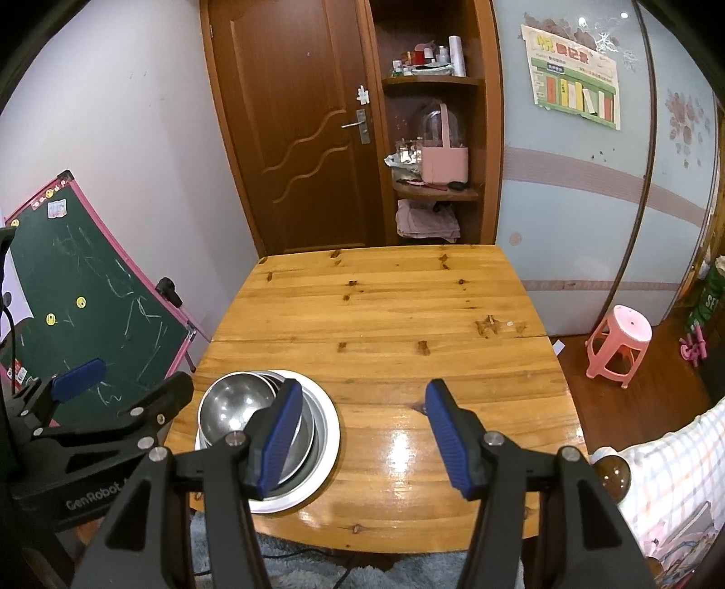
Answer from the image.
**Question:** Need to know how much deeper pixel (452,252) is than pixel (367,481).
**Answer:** 36cm

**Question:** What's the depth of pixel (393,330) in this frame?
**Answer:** 49cm

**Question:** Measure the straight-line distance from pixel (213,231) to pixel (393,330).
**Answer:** 123cm

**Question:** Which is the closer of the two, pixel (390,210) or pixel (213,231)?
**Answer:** pixel (213,231)

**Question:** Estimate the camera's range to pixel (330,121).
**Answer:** 119cm

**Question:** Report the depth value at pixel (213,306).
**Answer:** 130cm

